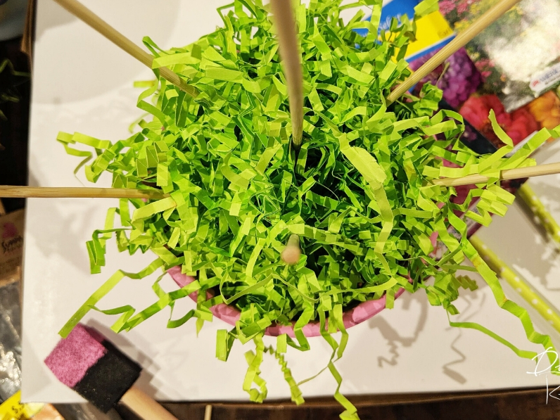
Range to the spot at 525,126 in cm?
Answer:
32.6 cm
Depth of the pink foam brush head seen at 93,367 from the viewer in cm?
Answer:
30.5 cm
Let me know the depth of the spot at 383,346. (Unit: cm)
Answer:
31.6 cm
Tell me the distance between the camera and the spot at 536,224. (Unit: cm)
Answer:
32.8 cm
